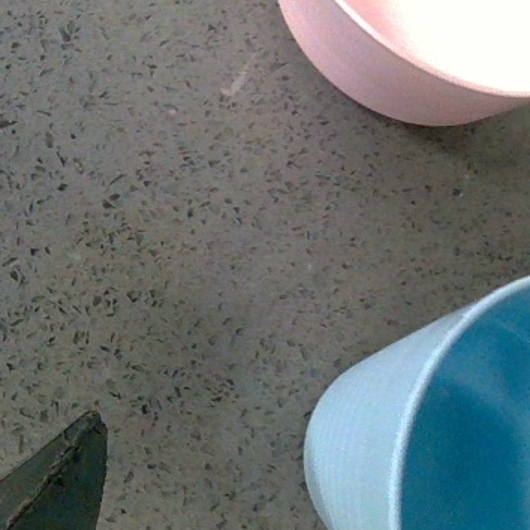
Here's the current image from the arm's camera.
1. Which way is the pink bowl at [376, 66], left or right of the gripper jaws?
right
2. What's the approach distance from the fingertips to the pink bowl, in centimetres? A rough figure will do.
9
